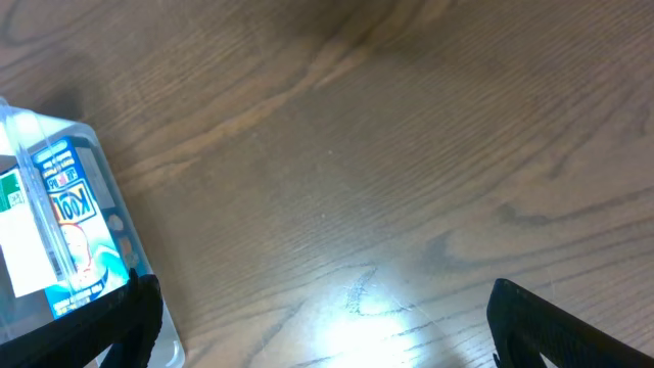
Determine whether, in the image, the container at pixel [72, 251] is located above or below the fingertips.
above
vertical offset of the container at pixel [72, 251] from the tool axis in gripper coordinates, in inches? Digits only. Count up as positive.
-5.3
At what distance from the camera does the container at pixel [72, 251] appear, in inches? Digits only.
13.4
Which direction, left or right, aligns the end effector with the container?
left
